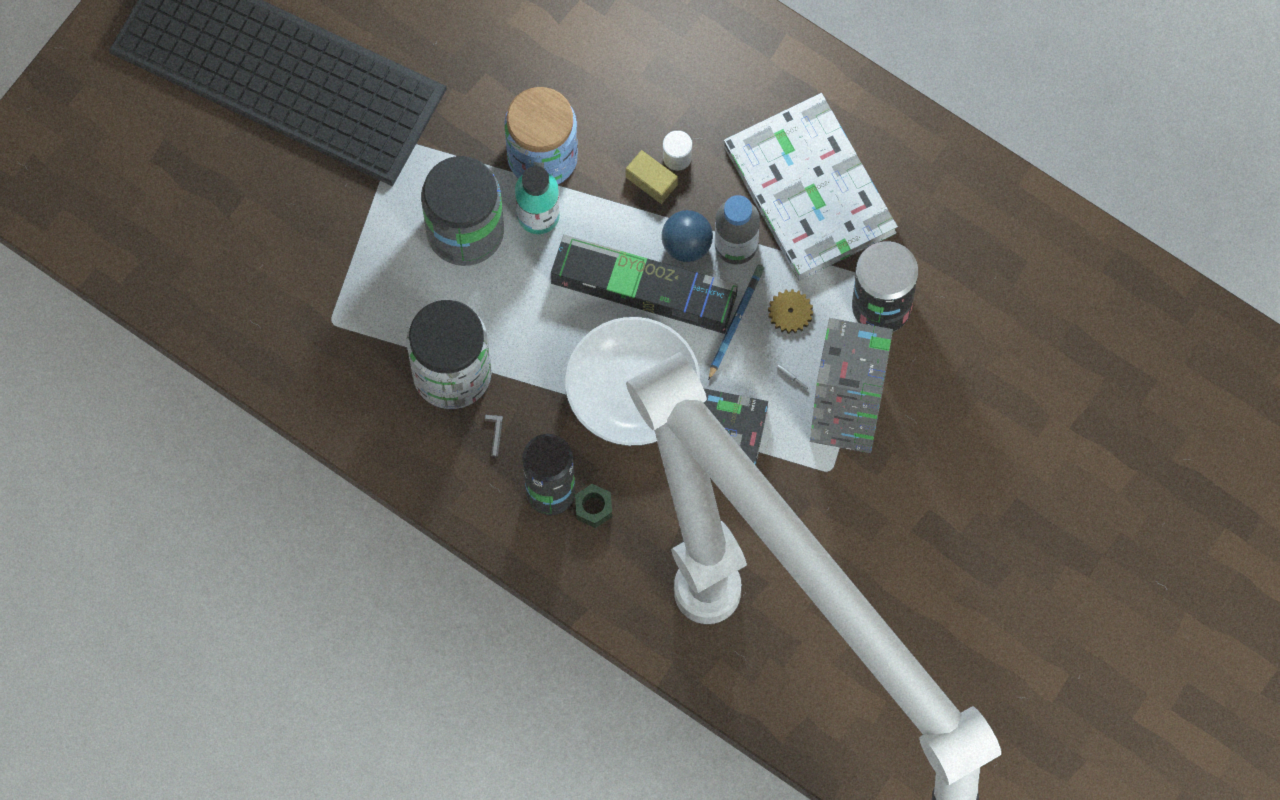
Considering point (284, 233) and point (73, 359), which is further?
point (73, 359)

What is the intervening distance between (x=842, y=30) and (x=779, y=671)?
50.21 inches

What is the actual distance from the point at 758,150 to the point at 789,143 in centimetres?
3.5

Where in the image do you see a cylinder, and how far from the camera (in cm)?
(677,150), 447.4 cm

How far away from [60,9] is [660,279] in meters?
1.271

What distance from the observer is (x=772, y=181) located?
4483 mm

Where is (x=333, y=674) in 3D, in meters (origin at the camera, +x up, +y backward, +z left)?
(-0.343, -5.076, 0.383)

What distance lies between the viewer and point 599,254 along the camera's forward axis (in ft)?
14.575

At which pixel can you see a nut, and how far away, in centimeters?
(587, 495), 437.9 centimeters

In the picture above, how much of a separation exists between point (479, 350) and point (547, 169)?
0.252 metres

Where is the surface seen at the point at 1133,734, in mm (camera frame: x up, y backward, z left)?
(-355, -4311, -524)

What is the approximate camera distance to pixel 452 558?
5.121 metres

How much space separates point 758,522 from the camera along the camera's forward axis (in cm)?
391.8

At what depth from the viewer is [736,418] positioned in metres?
4.391

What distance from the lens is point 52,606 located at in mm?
5105

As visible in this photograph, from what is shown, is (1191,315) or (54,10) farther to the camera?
(54,10)

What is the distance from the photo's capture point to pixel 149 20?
14.930 ft

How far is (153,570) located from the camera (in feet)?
16.793
